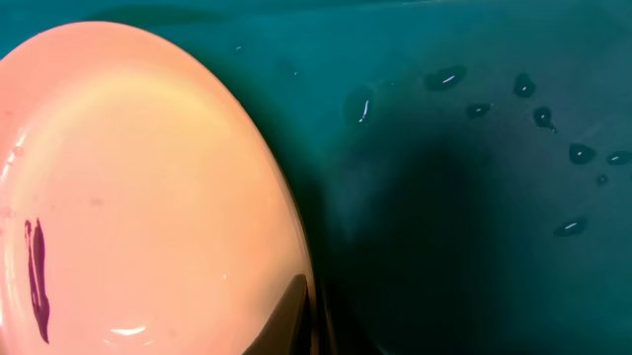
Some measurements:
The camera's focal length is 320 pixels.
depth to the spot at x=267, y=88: 10.6 cm.
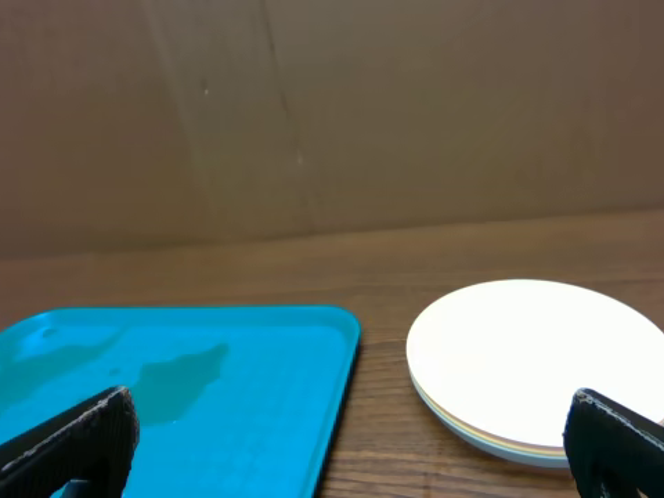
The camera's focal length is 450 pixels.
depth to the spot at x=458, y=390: 32.0 cm.
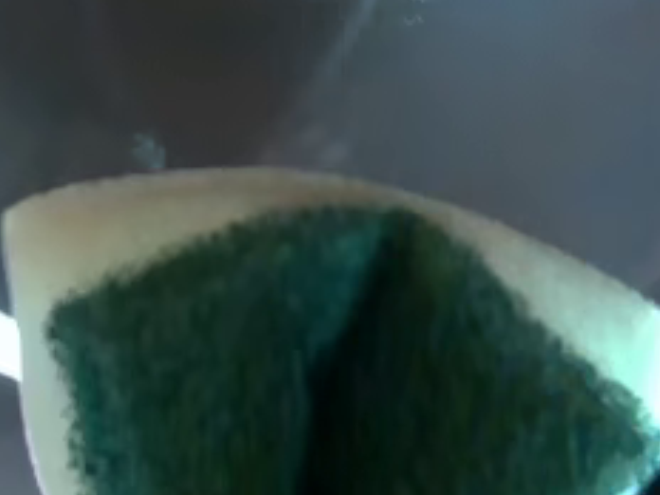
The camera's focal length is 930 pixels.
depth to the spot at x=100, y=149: 13.6 cm.
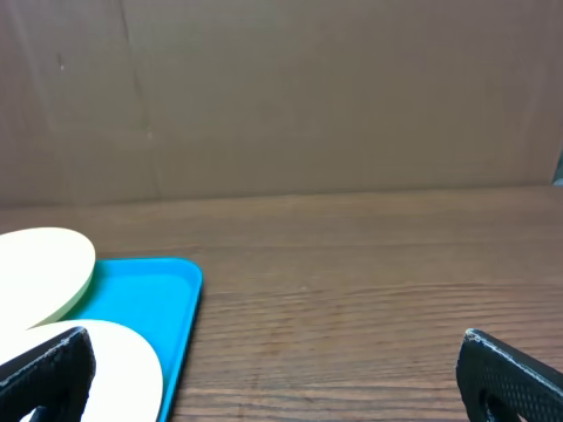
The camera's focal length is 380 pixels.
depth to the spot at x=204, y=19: 50.4 cm.
